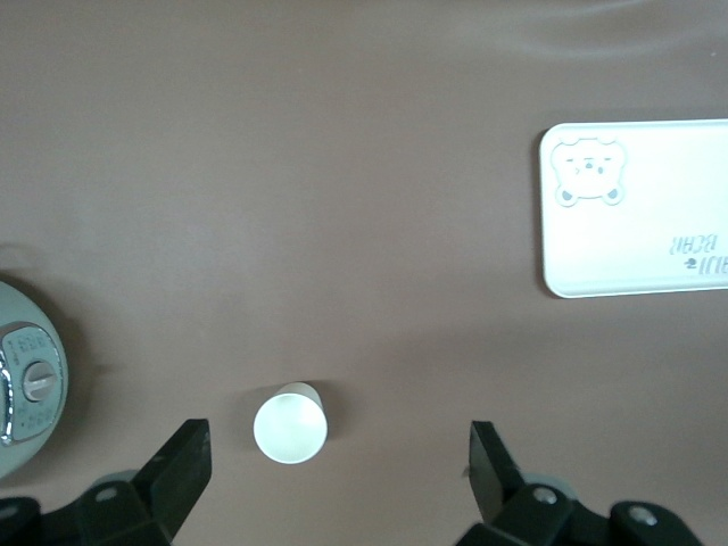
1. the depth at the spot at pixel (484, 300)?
22.3 in, roughly.
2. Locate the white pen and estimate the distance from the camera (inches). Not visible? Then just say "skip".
skip
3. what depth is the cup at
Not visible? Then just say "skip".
That's 18.6 in.
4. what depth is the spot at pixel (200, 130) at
I'd estimate 21.0 in.
